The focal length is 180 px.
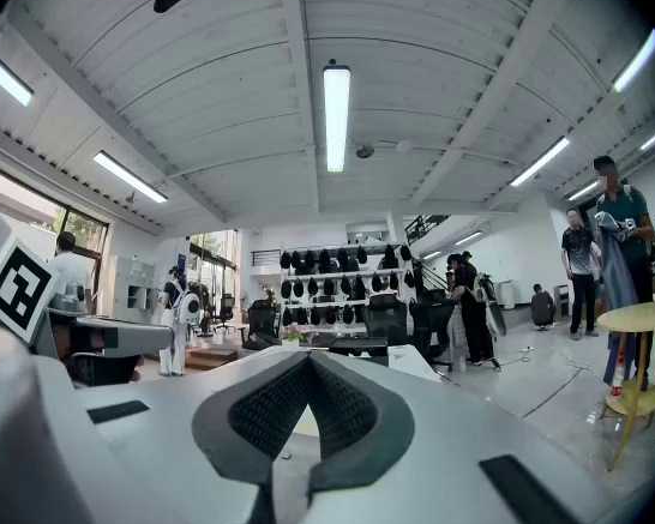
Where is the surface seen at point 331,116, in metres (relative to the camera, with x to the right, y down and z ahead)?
(0.059, -1.238, 1.323)

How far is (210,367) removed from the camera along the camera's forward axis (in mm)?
2252

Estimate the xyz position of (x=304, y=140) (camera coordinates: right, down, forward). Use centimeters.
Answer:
(-25.0, -142.7, 190.1)

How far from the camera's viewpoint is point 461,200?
3.41 m

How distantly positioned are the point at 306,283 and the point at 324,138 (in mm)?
1928

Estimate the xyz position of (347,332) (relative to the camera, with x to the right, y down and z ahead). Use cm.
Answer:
(27.9, 96.1, 237.8)

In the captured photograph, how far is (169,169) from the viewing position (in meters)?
1.77

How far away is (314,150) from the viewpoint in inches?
81.15

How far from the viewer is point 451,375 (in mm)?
1831

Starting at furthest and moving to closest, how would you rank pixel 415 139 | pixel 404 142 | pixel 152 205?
pixel 152 205 > pixel 415 139 > pixel 404 142

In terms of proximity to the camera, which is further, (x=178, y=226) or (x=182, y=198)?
(x=178, y=226)

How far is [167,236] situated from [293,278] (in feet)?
11.40

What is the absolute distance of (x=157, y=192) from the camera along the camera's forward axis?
183.1 centimetres

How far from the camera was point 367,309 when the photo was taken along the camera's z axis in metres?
2.00

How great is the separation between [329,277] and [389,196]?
1.99 metres

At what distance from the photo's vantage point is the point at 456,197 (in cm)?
330.3

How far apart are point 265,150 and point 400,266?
253.5cm

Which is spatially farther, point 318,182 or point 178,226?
point 178,226

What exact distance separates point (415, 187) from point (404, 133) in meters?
1.33

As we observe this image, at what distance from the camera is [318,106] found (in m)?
1.47

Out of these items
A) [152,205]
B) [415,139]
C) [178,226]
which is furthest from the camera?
[178,226]

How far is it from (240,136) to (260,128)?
25.6 cm
